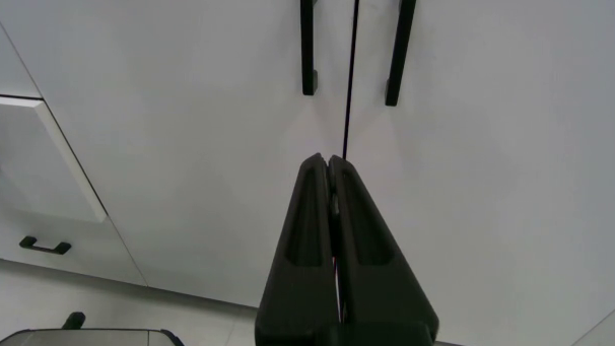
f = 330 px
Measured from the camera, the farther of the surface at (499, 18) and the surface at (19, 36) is the surface at (19, 36).
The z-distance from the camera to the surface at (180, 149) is 41.4 cm.
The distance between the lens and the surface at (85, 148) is 45.3 cm.
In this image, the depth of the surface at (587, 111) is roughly 28.3 cm.
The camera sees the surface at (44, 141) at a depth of 44.2 cm.
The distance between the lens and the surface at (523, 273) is 42.3 cm.
